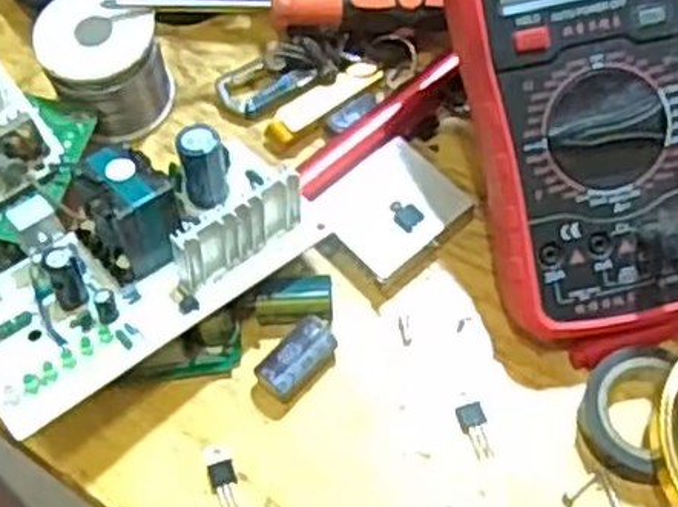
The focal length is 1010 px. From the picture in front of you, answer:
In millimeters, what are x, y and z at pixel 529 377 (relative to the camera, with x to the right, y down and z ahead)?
(76, 49, 408)

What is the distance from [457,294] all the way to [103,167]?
0.504ft

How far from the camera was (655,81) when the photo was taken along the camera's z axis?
37.4cm

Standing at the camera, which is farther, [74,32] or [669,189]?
[74,32]

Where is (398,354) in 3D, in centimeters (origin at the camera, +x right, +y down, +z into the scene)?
(2.4, 4.1, 41.7)

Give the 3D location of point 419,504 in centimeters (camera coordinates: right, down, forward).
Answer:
(3.0, 9.5, 38.8)

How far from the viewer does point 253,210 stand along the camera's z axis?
388 millimetres

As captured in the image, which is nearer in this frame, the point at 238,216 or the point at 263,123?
the point at 238,216

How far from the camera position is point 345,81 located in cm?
46.8

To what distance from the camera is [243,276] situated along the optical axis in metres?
0.399

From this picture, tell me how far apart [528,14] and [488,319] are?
0.126 metres

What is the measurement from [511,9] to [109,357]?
0.641 ft

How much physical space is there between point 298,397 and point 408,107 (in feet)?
0.448

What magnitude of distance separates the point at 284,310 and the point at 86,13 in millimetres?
159

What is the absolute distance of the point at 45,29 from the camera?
0.436m

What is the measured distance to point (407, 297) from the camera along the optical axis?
42.6 centimetres

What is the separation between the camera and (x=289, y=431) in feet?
1.327

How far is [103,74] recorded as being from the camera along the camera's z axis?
0.432m

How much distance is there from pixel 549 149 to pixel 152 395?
0.608 feet

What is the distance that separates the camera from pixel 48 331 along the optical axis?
383 mm
